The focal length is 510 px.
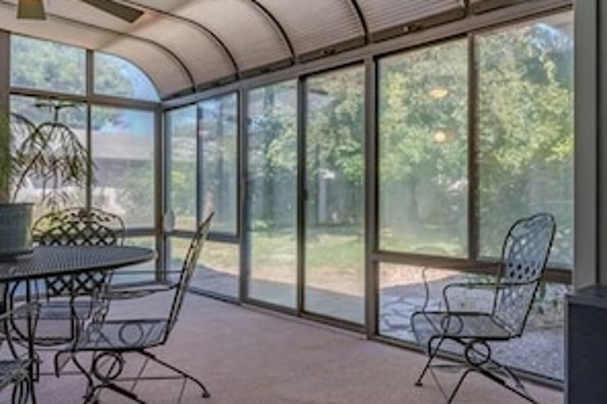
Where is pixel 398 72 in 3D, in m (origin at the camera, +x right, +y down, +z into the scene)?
(0.75, -1.01, 3.97)

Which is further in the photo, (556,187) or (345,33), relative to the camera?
(345,33)

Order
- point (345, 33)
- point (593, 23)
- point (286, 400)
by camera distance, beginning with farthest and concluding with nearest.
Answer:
point (345, 33) > point (286, 400) > point (593, 23)

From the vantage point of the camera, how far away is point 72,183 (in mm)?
5591

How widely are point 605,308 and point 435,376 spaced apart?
1.58 meters

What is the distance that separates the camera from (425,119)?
3781 mm

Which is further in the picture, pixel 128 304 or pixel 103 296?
pixel 128 304

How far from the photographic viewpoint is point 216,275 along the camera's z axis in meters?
5.73

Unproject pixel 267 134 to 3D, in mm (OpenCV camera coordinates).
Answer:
(-353, -681, 5118)

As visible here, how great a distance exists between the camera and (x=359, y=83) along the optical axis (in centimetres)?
426

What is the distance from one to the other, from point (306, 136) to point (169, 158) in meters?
2.42

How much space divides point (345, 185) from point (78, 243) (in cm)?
211

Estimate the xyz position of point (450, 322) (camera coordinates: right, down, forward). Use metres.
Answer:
(0.78, 0.64, 2.73)

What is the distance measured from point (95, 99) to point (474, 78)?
171 inches

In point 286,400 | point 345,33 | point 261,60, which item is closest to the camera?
point 286,400

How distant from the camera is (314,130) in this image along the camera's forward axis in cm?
463

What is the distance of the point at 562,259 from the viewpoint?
9.81 feet

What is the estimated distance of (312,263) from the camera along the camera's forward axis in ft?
15.3

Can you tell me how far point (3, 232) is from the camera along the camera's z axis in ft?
8.17

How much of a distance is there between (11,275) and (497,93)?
9.53ft

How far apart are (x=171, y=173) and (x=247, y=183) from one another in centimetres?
149

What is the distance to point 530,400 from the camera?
270cm

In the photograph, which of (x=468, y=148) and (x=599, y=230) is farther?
(x=468, y=148)
